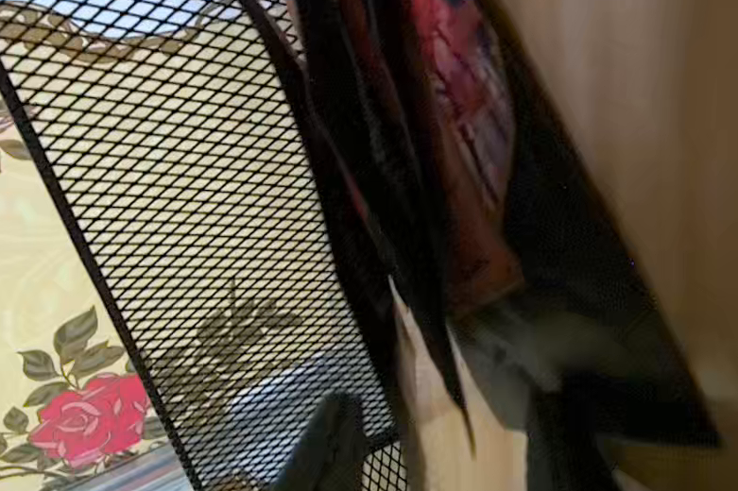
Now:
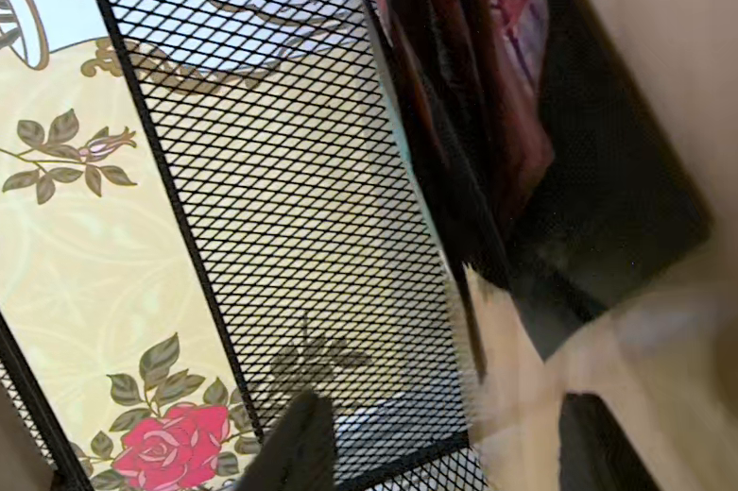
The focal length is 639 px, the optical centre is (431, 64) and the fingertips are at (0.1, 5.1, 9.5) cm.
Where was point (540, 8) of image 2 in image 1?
[502, 118]
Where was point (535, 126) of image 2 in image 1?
[496, 238]
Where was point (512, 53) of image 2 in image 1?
[466, 153]
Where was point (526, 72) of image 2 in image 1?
[486, 182]
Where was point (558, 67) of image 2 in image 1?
[528, 192]
